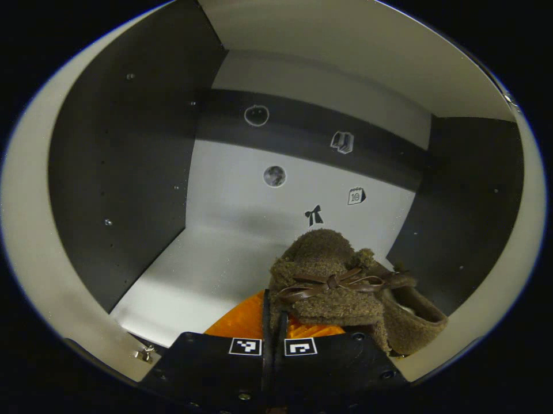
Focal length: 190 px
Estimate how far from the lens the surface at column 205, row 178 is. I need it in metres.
The surface at column 205, row 178 has a depth from the camera of 0.315 metres.

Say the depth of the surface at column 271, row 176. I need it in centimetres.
The range from the camera to the surface at column 271, row 176 is 31.7 centimetres.

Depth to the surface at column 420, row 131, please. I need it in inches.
The surface at column 420, row 131 is at a depth of 10.5 inches.

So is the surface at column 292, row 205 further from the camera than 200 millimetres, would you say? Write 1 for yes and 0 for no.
1

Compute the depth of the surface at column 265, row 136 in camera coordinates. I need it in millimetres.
The range from the camera to the surface at column 265, row 136 is 288 millimetres.

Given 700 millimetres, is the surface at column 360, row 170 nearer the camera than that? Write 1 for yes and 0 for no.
1

